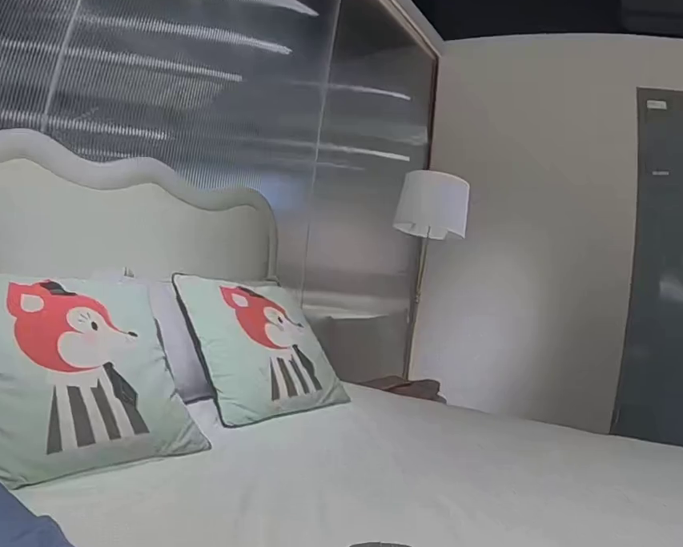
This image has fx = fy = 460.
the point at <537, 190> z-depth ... 2.67 meters
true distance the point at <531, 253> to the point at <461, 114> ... 1.10 meters
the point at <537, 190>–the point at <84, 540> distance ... 2.85 meters
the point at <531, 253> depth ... 2.65 meters
